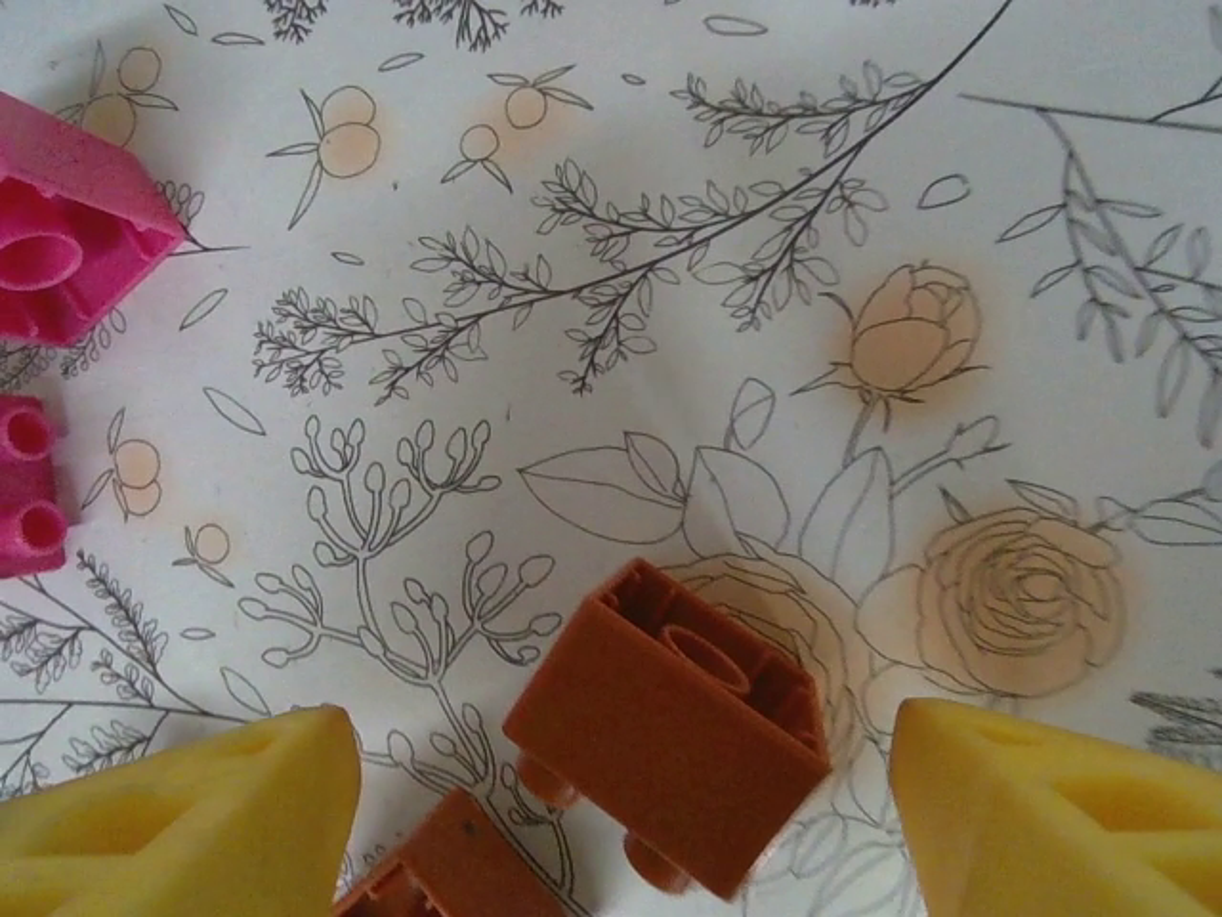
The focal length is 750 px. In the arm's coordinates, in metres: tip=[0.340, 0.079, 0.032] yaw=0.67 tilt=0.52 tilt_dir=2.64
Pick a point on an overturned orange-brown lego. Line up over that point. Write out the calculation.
Overturned orange-brown lego: pixel (669, 726)
Where the gripper would land: (626, 742)
Offset right in the picture ≈ 0.008 m
Offset up in the picture ≈ 0.007 m
Picture right, in the arm's axes = (cos(yaw), sin(yaw)) = (cos(0.67), sin(0.67)) = (0.784, 0.621)
Picture up, in the arm's axes = (-sin(yaw), cos(yaw)) = (-0.621, 0.784)
Move = offset right * picture right + offset up * picture up = 0.008 * (0.784, 0.621) + 0.007 * (-0.621, 0.784) = (0.002, 0.010) m
Target = tip + move = (0.340, 0.079) + (0.002, 0.010) = (0.342, 0.089) m
Distance to move = sqrt(0.002^2 + 0.010^2) = 0.010 m
Lined up before moving (within 0.02 m)? 0.010 < 0.02, so yes
